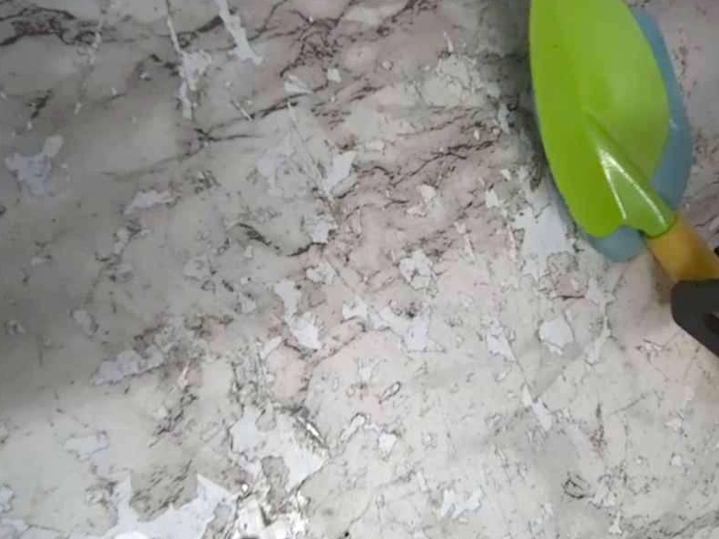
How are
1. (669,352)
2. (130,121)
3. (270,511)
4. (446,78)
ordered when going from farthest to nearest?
(669,352) > (446,78) > (270,511) > (130,121)

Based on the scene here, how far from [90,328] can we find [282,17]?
10.2 cm

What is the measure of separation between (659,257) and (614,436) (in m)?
0.071

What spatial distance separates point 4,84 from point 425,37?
129 millimetres

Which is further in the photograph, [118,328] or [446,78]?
[446,78]

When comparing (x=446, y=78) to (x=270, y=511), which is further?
(x=446, y=78)

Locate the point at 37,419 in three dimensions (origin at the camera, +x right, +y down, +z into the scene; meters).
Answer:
(-0.082, 0.036, 0.163)

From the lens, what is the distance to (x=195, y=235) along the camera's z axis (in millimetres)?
177

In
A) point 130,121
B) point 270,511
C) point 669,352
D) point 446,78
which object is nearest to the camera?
point 130,121

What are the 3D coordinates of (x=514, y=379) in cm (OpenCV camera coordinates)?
(5.8, 3.8, 22.7)

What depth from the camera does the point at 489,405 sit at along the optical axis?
22.3 cm

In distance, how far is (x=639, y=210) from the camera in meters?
0.222

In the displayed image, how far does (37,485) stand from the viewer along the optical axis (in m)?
0.163

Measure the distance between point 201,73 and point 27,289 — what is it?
7.2 centimetres

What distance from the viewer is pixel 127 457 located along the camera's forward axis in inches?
6.77

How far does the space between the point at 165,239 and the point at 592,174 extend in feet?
0.482

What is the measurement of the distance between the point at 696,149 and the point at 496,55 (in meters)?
0.114

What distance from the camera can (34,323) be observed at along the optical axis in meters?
0.161

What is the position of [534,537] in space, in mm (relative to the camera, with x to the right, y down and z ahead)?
(66, 93, 233)

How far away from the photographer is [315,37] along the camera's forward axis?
0.624 feet

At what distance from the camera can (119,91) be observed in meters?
0.167

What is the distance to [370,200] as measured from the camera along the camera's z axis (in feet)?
0.658

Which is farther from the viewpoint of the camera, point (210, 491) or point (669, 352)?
point (669, 352)
